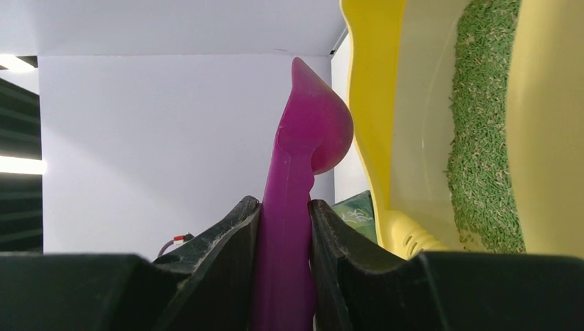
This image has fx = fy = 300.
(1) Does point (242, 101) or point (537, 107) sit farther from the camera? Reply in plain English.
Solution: Point (242, 101), it's more distant.
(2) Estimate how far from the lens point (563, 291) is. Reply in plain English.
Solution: Approximately 0.031 m.
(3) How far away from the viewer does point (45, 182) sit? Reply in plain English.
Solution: 0.922 m from the camera.
